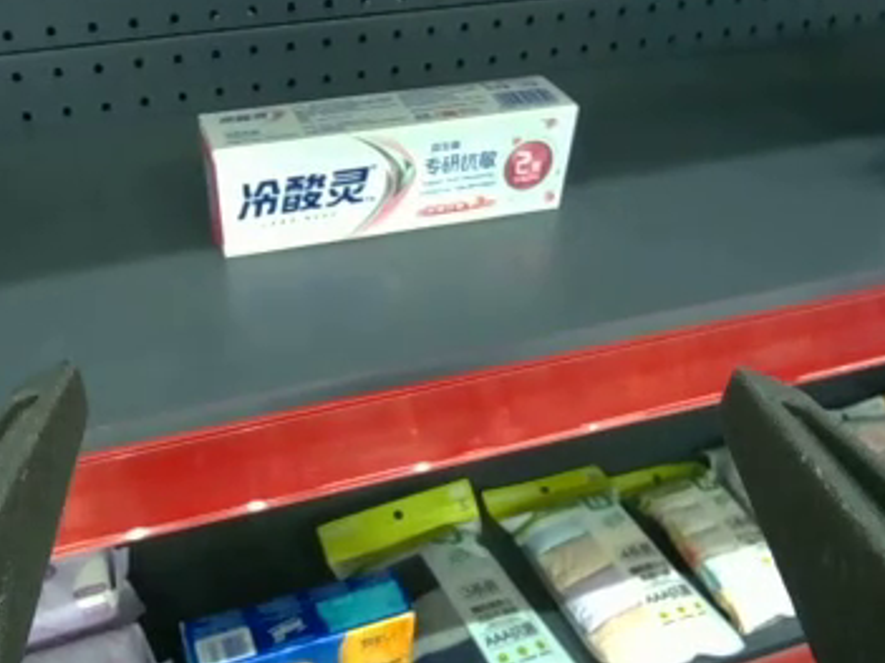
(1) What's the span of the white toothpaste box at [366, 165] along its longest direction?
[1] 191 mm
[2] 406 mm
[3] 1834 mm
[4] 863 mm
Solution: 1
(2) width of the white toothpaste box at [366, 165]?
[1] 69 mm
[2] 34 mm
[3] 17 mm
[4] 8 mm
Solution: 1
(3) How far off is the white packet at [697, 513] from whoever took this picture?
[1] 805 mm
[2] 2946 mm
[3] 421 mm
[4] 1540 mm
Solution: 1
(4) Quick one: depth of the blue box at [301, 659]?
[1] 289 mm
[2] 1144 mm
[3] 2278 mm
[4] 575 mm
Solution: 4
